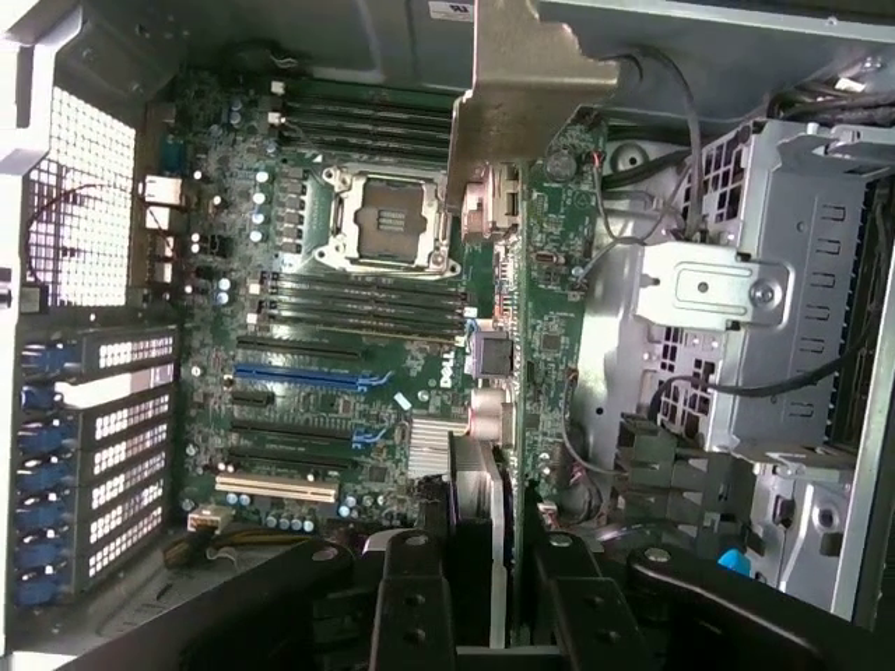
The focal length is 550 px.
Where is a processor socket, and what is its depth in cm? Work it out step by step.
Pixel: (389, 229)
Endpoints: (332, 216), (448, 227)
Apparent span = √((448 − 332)² + (227 − 216)²) = 117 px
Physical span ≈ 8.1 cm
Distance = focal length × physical span / apparent span = 550 × 8.1 / 117 = 38.1 cm
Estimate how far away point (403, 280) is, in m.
0.391
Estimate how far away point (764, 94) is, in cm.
33.1
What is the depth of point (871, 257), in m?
0.315
